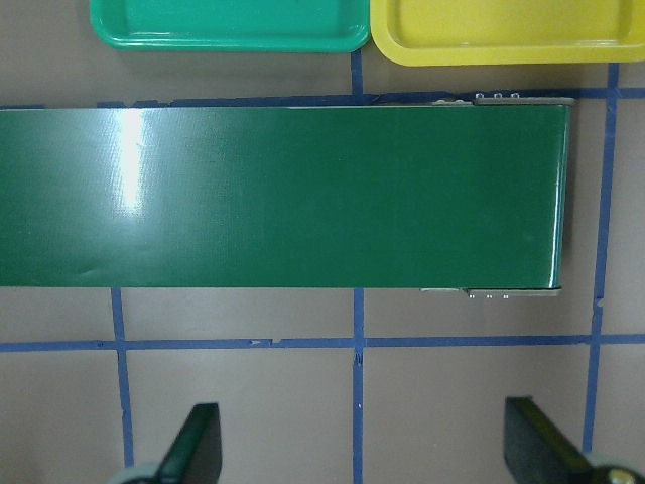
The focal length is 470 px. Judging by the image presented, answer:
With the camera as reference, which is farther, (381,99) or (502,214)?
(381,99)

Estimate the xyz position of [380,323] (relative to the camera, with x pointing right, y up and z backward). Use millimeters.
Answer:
(57, -82, -476)

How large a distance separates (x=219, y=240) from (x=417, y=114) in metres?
0.193

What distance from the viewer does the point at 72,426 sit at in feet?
1.651

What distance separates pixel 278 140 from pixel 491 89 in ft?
0.689

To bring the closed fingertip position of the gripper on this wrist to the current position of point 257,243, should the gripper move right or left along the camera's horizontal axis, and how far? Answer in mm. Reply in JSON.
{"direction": "left", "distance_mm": 68}

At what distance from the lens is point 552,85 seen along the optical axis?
43.6 centimetres

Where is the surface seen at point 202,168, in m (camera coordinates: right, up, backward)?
(-0.101, 0.060, -0.387)

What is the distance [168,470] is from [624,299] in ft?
1.607

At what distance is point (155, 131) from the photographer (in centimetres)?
38.3

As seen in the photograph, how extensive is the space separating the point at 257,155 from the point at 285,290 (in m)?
0.150

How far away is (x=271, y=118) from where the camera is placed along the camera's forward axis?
0.379 m

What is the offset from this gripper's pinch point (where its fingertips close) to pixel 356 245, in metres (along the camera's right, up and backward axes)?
(0.015, 0.055, -0.232)

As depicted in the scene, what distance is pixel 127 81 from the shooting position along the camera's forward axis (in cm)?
44.4

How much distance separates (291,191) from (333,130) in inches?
2.34

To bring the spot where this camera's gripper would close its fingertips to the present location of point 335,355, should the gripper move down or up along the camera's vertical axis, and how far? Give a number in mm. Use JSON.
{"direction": "down", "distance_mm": 59}

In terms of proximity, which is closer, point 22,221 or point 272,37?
point 22,221

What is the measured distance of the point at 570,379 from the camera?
48.1 centimetres

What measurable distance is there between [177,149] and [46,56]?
183mm

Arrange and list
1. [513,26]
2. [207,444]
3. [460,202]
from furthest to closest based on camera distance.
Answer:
[513,26]
[460,202]
[207,444]

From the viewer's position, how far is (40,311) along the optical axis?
483mm

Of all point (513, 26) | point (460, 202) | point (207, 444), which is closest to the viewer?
point (207, 444)

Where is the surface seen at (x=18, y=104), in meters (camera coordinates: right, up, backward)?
(-0.295, 0.133, -0.449)

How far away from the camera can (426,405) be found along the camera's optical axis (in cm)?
48.9

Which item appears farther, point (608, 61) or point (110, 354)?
point (110, 354)

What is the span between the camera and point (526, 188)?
382 millimetres

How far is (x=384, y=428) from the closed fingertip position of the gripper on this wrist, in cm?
36.5
